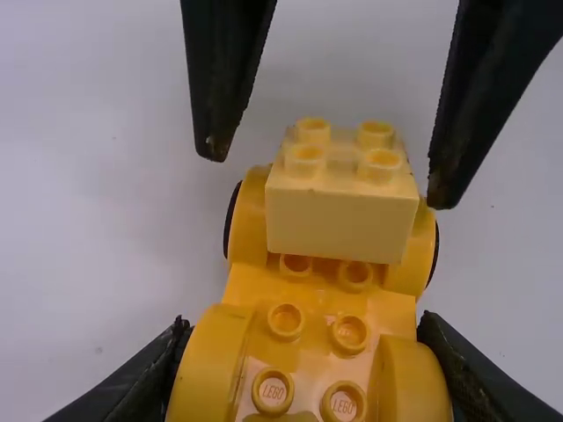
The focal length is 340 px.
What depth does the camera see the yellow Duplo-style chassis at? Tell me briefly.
About 9.1 centimetres.
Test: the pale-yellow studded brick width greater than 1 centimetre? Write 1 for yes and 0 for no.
1
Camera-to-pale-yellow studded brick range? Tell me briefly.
About 7.8 centimetres from the camera.
